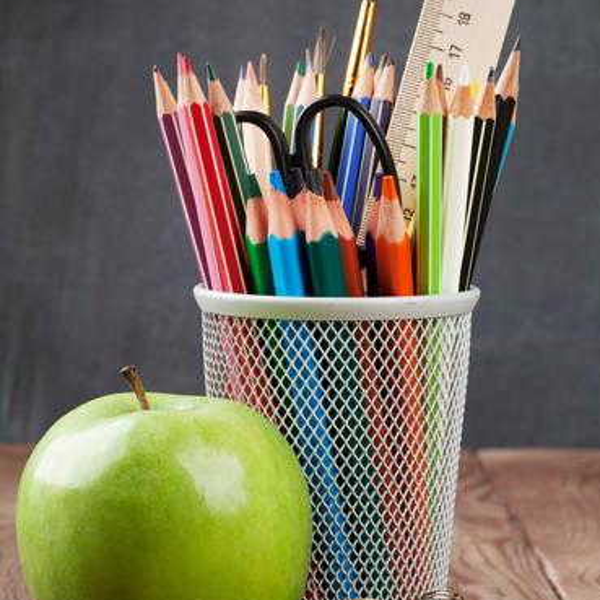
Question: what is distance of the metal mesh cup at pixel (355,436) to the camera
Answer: Around 16.7 inches.

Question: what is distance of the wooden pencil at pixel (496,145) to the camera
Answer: Around 17.2 inches.

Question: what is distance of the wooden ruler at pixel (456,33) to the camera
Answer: Around 17.9 inches.

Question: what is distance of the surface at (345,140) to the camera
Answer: Around 17.6 inches.

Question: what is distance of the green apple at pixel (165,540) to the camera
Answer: Around 14.8 inches.

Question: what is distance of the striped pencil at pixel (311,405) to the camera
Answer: Around 16.6 inches.

